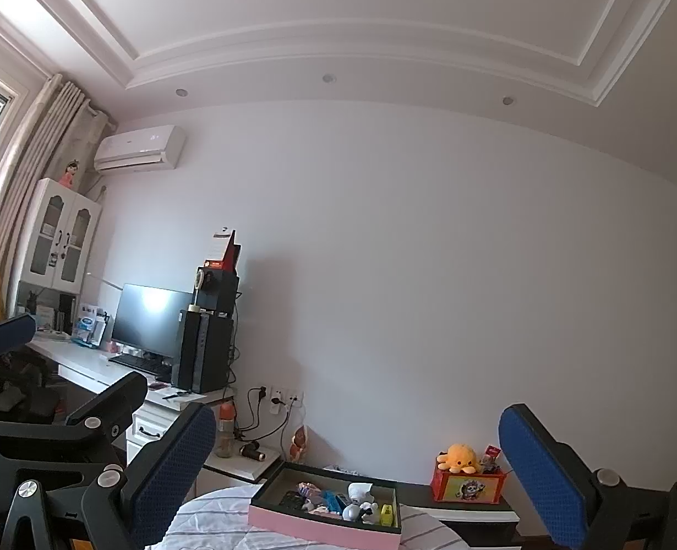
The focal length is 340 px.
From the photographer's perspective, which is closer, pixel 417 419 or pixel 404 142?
pixel 417 419

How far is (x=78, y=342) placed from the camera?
173.1 centimetres

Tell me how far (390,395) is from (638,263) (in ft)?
5.863

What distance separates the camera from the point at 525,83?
1.424 m

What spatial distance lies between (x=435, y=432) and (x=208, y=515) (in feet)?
4.221

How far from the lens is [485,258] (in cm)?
165.4

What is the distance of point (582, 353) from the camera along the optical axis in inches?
57.79

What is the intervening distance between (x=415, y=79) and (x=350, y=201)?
821 millimetres

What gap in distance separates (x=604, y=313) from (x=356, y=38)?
205.1cm

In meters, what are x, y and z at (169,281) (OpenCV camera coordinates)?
(-1.006, 0.017, 1.850)

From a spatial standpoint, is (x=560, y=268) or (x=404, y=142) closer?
(x=560, y=268)

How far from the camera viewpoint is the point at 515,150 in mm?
1778

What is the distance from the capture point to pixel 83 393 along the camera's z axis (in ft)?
5.733

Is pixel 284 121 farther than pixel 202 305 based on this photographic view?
Yes

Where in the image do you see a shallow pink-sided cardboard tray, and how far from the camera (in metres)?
(318,531), 0.463 metres

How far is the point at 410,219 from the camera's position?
1748 millimetres

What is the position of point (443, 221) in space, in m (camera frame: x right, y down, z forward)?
(0.550, -0.290, 1.725)

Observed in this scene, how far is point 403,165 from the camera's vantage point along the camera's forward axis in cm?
182.9
